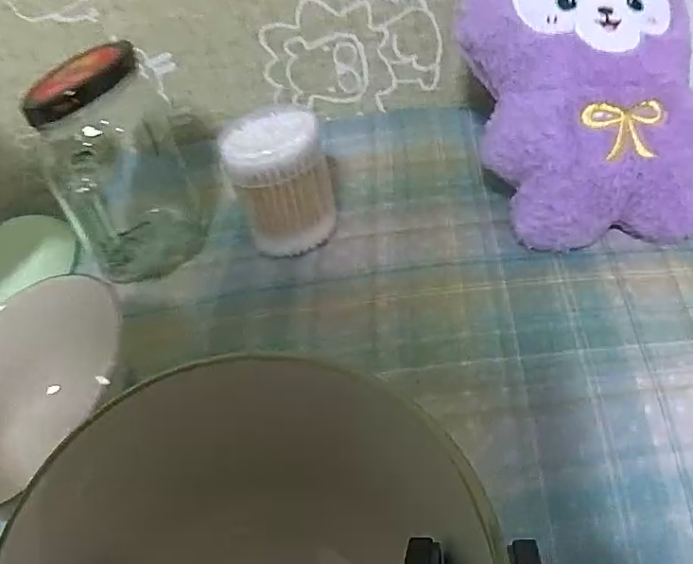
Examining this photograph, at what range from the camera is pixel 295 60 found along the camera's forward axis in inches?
16.00

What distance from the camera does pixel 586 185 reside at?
0.284 m

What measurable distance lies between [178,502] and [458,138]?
0.320 m

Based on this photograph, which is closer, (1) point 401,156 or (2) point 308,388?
(2) point 308,388

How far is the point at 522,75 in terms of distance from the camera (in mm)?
291

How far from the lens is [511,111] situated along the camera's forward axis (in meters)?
0.302

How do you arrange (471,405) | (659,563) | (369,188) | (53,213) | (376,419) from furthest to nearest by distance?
(53,213) > (369,188) > (471,405) > (659,563) > (376,419)

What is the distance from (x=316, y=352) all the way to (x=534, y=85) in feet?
0.591

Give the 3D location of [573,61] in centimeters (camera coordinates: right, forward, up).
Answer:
(10.9, 27.2, 12.0)

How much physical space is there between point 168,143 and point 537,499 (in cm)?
28.2

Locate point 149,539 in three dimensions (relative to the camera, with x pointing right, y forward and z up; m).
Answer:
(-0.060, 0.151, -0.070)

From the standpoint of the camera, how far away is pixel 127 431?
149 mm

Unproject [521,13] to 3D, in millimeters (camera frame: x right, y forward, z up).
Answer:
(85, 284, 150)

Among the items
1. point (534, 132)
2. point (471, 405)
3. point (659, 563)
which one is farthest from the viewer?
point (534, 132)

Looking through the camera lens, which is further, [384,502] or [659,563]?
[659,563]

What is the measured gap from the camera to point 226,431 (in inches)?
6.05

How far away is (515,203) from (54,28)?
14.21 inches

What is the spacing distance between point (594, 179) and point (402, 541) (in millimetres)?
221

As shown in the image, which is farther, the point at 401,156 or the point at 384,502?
the point at 401,156

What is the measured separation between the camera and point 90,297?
0.265m

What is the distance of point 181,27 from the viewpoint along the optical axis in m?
0.385

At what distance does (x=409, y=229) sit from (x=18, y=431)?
25.0 cm

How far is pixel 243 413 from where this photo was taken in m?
0.152
